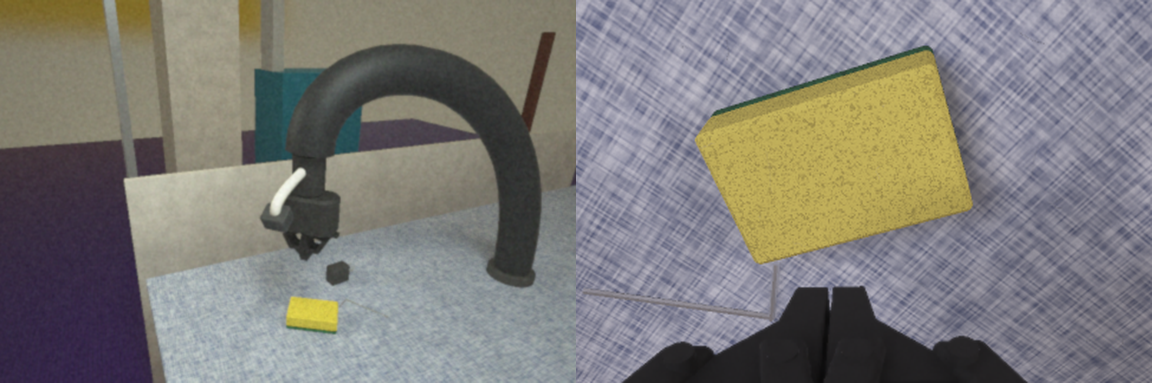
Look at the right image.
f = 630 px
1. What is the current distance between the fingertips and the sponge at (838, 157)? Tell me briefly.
The sponge at (838, 157) is located 111 millimeters from the end effector's fingertips.
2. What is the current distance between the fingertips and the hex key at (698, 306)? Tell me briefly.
The hex key at (698, 306) is located 182 millimeters from the end effector's fingertips.
